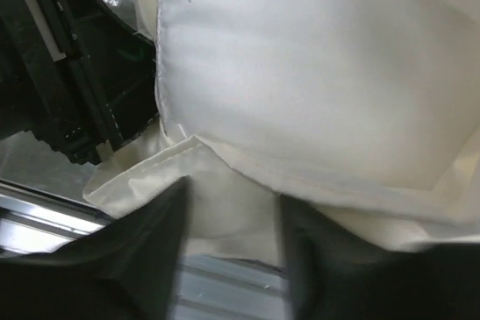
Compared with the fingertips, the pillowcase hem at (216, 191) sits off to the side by 0.006 m left.
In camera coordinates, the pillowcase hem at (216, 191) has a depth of 0.146 m.
